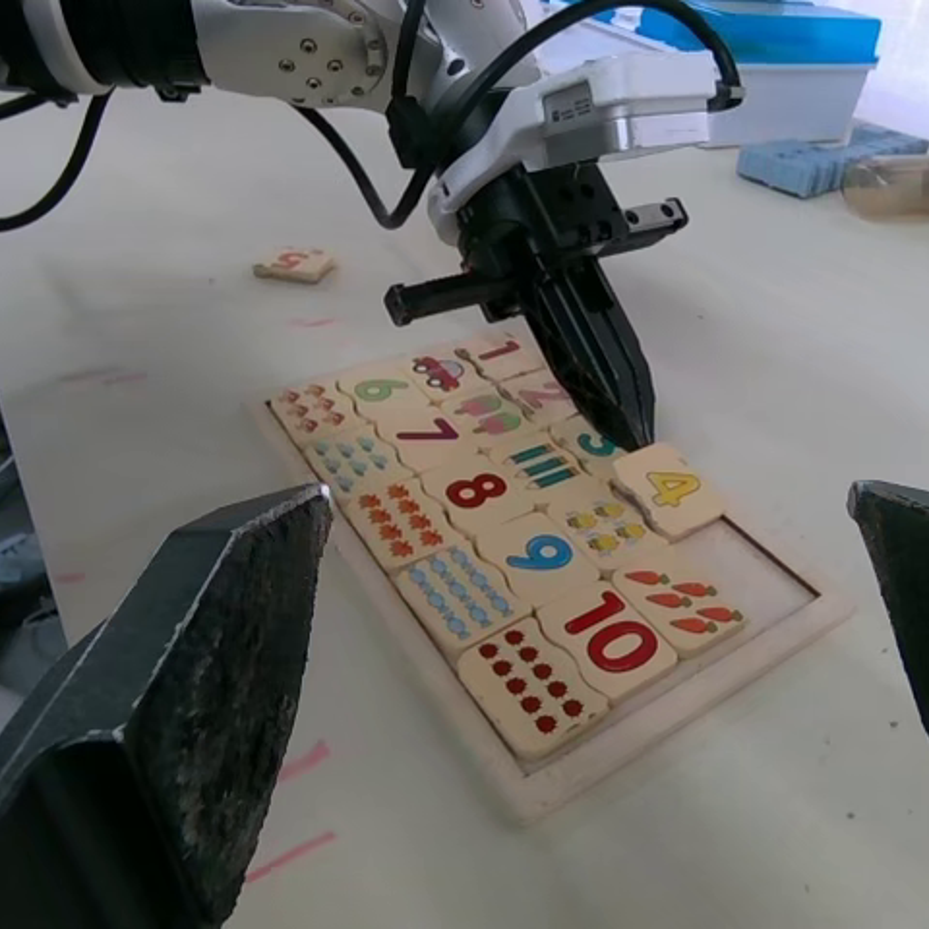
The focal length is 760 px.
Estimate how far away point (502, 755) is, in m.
0.192
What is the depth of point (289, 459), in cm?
27.7
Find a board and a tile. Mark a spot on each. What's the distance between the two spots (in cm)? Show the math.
Board: pixel (649, 618), depth ≈ 22.5 cm
Tile: pixel (525, 682), depth ≈ 20.6 cm
Difference across the image ≈ 3.9 cm
Depth difference = 22.5 - 20.6 = 1.9 cm
Straight-line distance = √(difference across the image² + depth difference²) = √(3.9² + 1.9²) = 4.3 cm
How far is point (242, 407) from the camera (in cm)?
30.4
